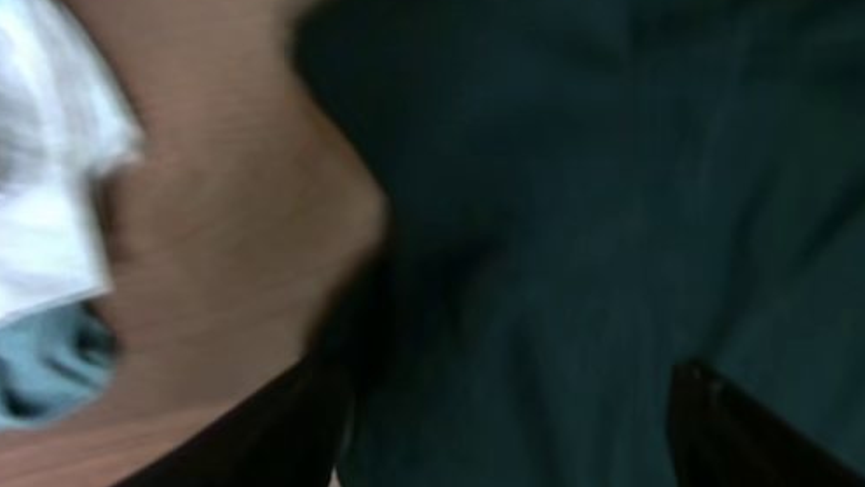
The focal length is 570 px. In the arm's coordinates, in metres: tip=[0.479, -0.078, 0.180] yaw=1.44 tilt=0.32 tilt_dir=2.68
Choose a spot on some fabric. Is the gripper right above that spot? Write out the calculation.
Fabric: at (714, 159)
Going straight down, the gripper lands at: (467, 187)
Gap right in the picture ≈ 0.126 m
Gap up in the picture ≈ 0.013 m
Picture right, in the arm's axes = (cos(yaw), sin(yaw)) = (cos(1.44), sin(1.44)) = (0.130, 0.991)
Picture up, in the arm's axes = (-sin(yaw), cos(yaw)) = (-0.991, 0.130)
Move = gap right × picture right + gap up × picture up = 0.126 × (0.130, 0.991) + 0.013 × (-0.991, 0.130) = (0.003, 0.127) m
Goal = tip + move = (0.479, -0.078) + (0.003, 0.127) = (0.482, 0.049) m
Distance to move = √(0.003² + 0.127²) = 0.127 m
Lined up (within 0.02 m)? 0.127 ≥ 0.02, so no
